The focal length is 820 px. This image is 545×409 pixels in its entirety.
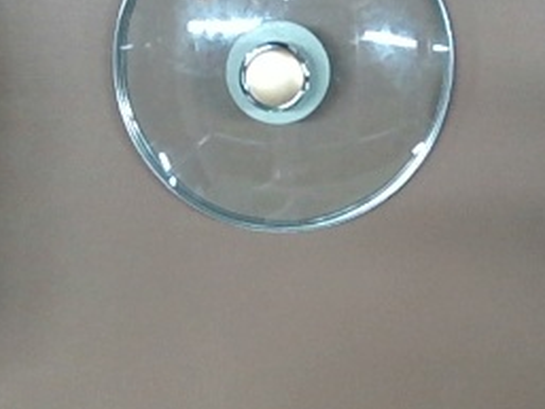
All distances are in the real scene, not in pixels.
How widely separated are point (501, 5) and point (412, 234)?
0.178 metres

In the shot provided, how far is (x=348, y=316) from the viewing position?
0.634 meters

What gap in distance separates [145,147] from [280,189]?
105 mm

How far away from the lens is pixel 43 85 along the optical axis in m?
0.601

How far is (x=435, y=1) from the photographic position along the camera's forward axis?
0.567 m

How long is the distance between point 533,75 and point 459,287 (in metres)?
0.167

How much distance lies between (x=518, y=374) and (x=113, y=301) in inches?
12.52

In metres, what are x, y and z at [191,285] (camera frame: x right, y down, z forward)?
(-0.061, 0.061, 0.635)

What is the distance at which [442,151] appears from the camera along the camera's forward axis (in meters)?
0.596

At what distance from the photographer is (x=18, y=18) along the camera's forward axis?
58.9 cm

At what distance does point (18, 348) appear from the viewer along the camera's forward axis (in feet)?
2.159

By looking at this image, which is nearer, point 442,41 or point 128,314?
point 442,41

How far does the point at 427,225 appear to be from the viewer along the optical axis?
2.005ft

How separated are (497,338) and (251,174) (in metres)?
0.226

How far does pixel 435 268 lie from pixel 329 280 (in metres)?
0.080

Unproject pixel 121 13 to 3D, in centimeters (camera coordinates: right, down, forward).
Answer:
(-10.7, -13.6, 58.1)

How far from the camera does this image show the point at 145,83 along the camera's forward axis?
1.953ft

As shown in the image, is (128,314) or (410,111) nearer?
(410,111)

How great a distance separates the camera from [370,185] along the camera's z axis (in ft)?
1.983

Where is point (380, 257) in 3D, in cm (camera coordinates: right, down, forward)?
(8.2, 3.9, 62.0)
